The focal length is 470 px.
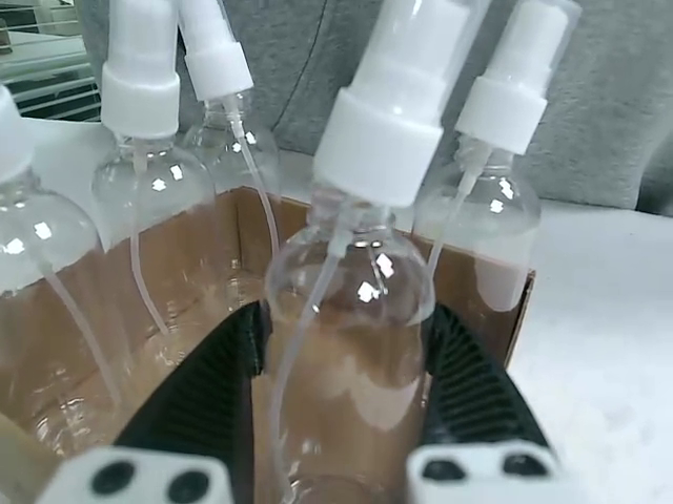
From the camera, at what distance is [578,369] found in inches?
8.82

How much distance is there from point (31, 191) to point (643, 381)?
0.251m

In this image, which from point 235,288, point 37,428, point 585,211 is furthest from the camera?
point 585,211

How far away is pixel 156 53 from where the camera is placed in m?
0.136

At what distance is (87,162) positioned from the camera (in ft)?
1.277

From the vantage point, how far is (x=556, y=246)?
0.321 meters

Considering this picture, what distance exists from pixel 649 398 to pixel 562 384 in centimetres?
3.8

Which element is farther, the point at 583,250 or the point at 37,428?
the point at 583,250

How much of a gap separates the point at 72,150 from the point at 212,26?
0.306 m

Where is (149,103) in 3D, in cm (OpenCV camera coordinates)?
(-5.9, -4.5, 14.3)

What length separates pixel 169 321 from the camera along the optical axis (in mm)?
226

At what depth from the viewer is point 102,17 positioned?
0.333 meters

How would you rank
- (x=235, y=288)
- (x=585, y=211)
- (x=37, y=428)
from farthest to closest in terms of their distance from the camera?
(x=585, y=211), (x=235, y=288), (x=37, y=428)

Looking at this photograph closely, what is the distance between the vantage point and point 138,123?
0.145 meters

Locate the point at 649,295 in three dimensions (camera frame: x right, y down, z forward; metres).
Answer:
(0.178, 0.026, 0.280)

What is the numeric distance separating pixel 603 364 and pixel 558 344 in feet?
0.068

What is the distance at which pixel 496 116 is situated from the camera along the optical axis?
5.23 inches

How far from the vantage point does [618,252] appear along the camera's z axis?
0.317 meters

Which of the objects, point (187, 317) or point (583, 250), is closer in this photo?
point (187, 317)

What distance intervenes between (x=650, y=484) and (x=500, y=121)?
14.7cm

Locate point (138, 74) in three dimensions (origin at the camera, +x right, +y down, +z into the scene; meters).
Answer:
(-0.059, -0.051, 0.135)

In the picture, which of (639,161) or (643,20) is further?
(639,161)
